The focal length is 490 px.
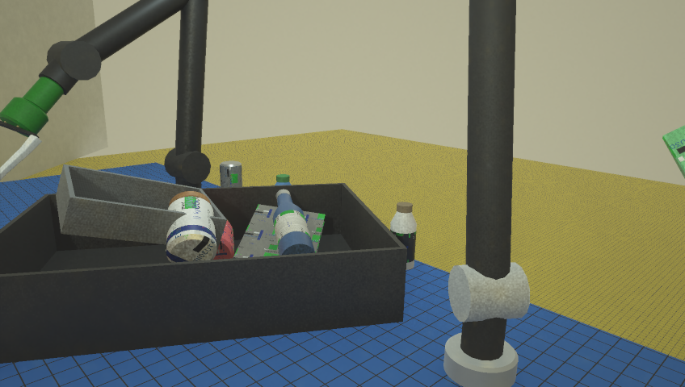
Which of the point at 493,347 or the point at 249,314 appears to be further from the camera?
the point at 249,314

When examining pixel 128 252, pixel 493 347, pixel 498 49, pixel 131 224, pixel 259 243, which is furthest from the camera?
pixel 128 252

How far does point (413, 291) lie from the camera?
2.811ft

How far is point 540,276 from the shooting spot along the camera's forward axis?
240.8 centimetres

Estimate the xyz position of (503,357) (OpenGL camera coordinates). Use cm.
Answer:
(19.9, -20.3, -61.0)

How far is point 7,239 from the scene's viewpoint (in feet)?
2.545

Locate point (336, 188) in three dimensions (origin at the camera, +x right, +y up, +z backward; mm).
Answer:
(-13, 12, -1091)

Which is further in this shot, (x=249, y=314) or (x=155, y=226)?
(x=155, y=226)

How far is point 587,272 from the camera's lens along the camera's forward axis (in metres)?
2.465

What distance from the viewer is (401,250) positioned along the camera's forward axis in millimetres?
723

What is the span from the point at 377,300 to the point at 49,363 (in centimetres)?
44.5

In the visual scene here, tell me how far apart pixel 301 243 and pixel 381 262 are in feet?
0.515

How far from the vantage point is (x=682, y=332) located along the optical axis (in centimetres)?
193.2

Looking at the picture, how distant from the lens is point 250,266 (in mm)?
677

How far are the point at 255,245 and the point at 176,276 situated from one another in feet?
0.853

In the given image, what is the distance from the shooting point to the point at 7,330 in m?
0.626

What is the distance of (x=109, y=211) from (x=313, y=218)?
1.317 feet
